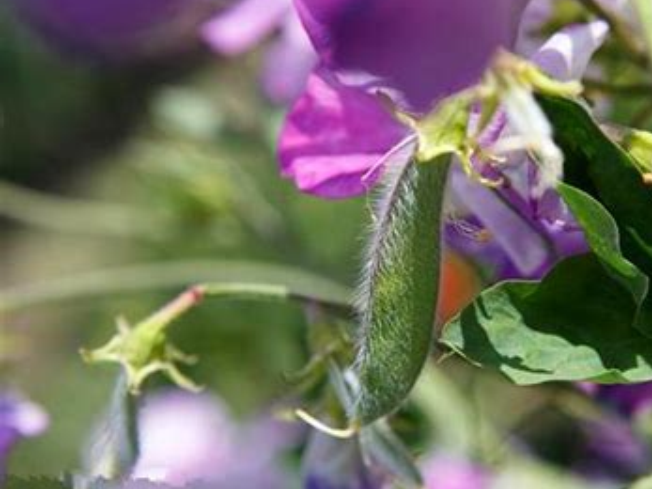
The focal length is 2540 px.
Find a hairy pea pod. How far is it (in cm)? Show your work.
Location: (399, 286)
Opposite edges: (374, 420), (412, 145)
Size in the image = √((412 − 374)² + (420 − 145)²) = 278 px
True size ≈ 4.2 cm
Depth = focal length × true size ÷ size in the image = 2540 × 4.2 ÷ 278 = 38.4 cm
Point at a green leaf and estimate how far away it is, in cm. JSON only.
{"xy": [568, 331], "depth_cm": 41.2}
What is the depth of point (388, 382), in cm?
39.1
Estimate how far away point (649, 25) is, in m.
0.49
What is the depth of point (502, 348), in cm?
40.7
